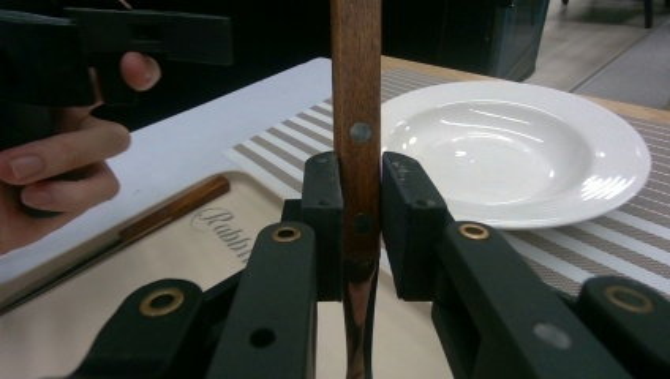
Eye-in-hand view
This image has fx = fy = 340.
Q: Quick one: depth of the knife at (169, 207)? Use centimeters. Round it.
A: 30 cm
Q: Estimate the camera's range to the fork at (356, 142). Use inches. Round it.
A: 4 in
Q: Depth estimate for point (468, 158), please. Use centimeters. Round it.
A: 31 cm
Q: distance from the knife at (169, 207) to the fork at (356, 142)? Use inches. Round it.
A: 10 in
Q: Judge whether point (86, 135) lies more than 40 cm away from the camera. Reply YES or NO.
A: NO
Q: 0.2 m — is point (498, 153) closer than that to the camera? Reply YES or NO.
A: NO
